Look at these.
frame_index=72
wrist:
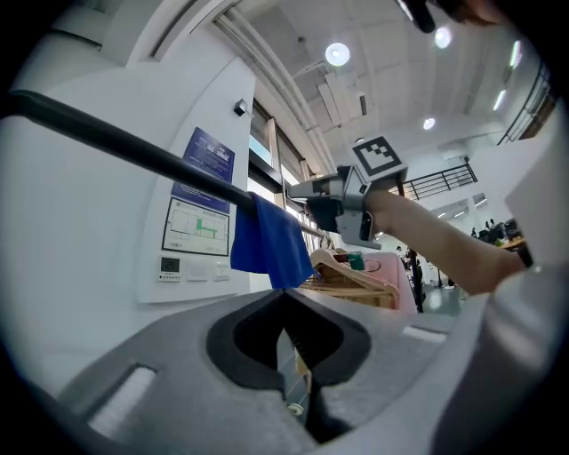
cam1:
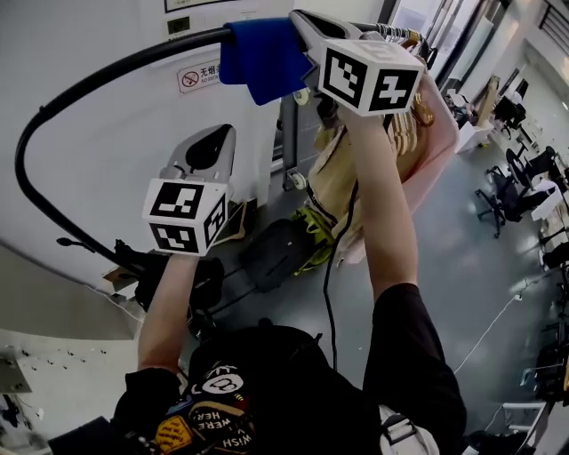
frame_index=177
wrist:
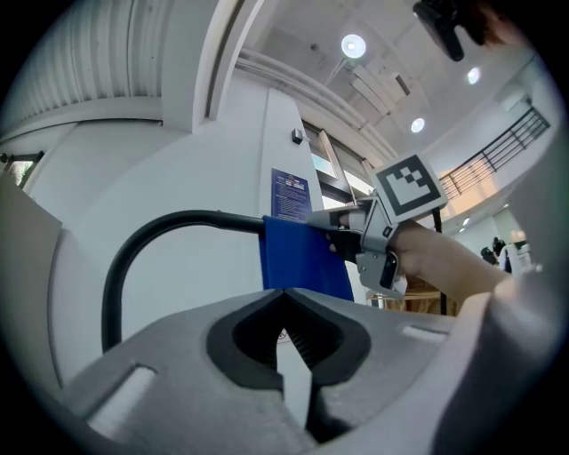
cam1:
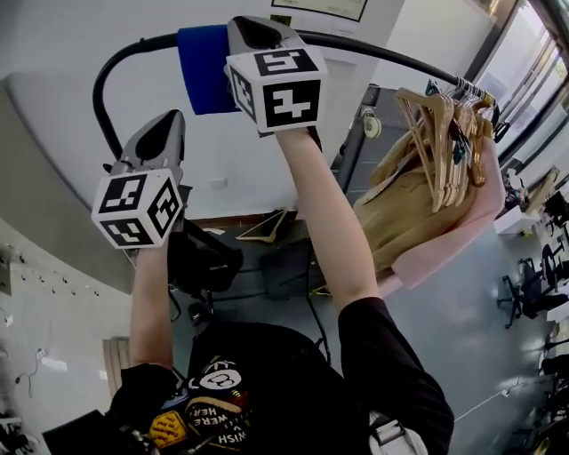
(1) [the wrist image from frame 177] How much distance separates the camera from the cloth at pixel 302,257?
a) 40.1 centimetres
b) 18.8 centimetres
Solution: b) 18.8 centimetres
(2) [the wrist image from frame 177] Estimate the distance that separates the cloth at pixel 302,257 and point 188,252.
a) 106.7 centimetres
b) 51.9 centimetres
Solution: b) 51.9 centimetres
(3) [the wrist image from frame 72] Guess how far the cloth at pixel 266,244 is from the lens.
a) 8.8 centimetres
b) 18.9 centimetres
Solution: b) 18.9 centimetres
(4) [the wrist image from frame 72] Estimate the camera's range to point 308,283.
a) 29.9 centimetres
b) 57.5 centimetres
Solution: b) 57.5 centimetres
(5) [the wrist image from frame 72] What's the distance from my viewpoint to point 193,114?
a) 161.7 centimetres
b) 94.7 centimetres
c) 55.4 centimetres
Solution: c) 55.4 centimetres
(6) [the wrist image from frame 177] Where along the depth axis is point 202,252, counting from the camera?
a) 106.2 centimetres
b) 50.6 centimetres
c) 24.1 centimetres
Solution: b) 50.6 centimetres
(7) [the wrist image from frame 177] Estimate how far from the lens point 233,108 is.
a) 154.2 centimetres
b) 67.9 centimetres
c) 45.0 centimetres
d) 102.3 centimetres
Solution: d) 102.3 centimetres
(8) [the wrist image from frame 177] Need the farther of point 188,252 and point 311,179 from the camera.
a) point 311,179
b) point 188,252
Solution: a) point 311,179
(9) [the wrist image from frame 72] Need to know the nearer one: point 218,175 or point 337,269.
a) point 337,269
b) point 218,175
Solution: a) point 337,269
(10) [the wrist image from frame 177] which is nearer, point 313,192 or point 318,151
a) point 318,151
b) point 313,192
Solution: b) point 313,192
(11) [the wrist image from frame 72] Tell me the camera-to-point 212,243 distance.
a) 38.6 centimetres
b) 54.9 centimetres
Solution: b) 54.9 centimetres
